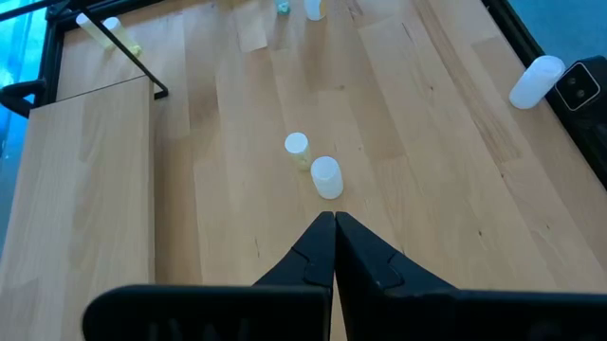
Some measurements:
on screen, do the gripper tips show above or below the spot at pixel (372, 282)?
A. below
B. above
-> B
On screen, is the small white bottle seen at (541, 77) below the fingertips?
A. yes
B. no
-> B
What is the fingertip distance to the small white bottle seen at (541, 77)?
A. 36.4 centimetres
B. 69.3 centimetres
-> A
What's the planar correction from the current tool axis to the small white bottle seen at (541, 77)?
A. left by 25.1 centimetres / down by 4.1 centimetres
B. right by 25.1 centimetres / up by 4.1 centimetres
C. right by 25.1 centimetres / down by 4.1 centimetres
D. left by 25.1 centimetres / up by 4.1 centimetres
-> B
